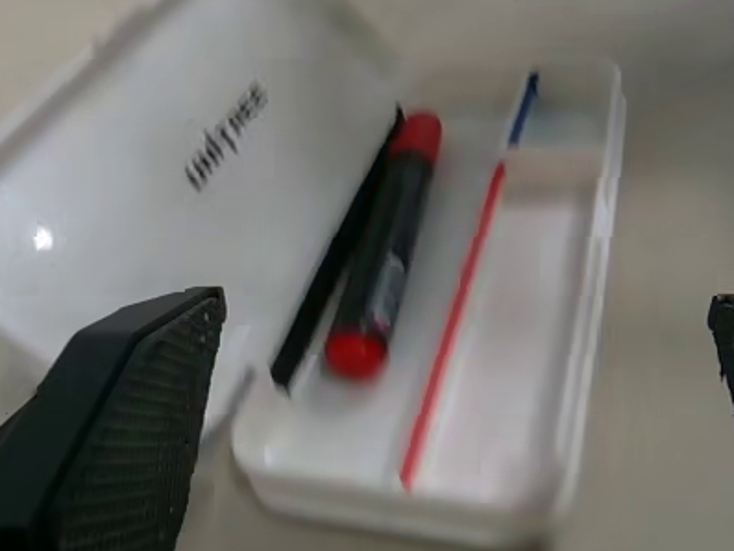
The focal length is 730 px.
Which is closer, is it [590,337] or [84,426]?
[84,426]

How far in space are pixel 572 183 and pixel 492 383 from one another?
3.05 inches

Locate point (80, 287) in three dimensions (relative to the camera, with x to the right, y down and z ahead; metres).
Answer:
(-0.064, 0.003, 0.166)

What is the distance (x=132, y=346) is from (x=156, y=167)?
11.9 centimetres

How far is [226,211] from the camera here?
198 mm

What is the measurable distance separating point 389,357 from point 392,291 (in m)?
0.02

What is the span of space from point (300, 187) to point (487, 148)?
0.07 metres

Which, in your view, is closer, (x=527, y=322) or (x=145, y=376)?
(x=145, y=376)

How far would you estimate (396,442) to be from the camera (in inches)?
7.19

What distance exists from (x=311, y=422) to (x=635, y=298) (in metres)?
0.09

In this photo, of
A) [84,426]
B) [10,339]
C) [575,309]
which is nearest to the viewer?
[84,426]

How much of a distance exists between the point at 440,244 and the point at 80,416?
17.3 centimetres

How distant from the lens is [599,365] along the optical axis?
0.18 meters

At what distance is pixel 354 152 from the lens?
0.800 ft

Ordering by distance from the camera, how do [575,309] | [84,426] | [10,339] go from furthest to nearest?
[575,309] → [10,339] → [84,426]

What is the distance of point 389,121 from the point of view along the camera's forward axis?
0.868ft

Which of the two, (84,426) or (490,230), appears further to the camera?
(490,230)

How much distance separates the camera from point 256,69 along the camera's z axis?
0.22 m

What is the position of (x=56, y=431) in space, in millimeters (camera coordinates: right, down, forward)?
(-27, 14, 65)

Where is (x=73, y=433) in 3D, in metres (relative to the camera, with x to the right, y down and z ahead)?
(-0.025, 0.014, 0.065)

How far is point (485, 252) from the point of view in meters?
0.22

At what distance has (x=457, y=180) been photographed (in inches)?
9.80

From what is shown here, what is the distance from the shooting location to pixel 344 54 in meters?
0.26
